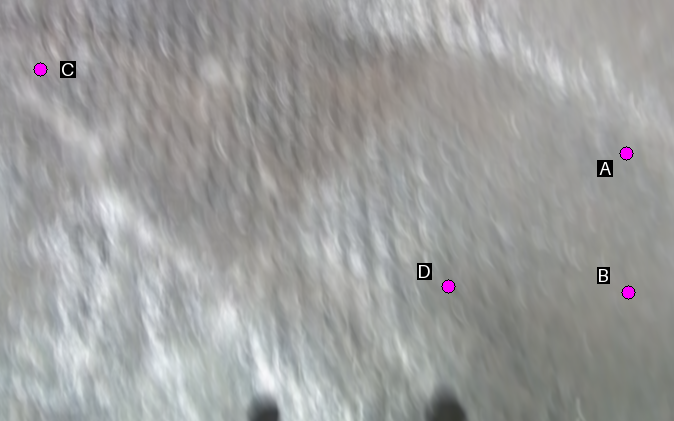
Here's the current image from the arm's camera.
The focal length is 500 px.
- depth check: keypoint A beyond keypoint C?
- No
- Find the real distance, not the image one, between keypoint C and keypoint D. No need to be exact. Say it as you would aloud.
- Two hundred one millimetres
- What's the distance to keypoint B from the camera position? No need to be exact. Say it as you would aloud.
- One hundred sixty-seven millimetres
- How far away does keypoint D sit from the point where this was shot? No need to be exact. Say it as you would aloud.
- One hundred eighty-seven millimetres
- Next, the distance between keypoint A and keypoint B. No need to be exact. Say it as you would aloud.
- Forty-two millimetres
